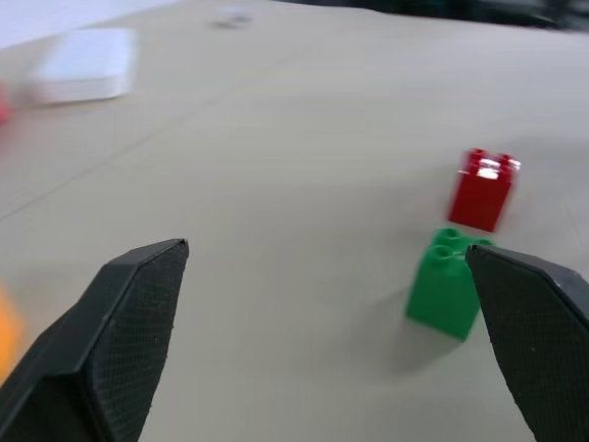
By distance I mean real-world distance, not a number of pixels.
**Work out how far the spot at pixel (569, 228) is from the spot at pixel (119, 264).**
About 0.283 m.

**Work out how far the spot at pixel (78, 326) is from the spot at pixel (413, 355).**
About 0.159 m.

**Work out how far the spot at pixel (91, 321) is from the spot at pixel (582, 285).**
About 0.084 m.

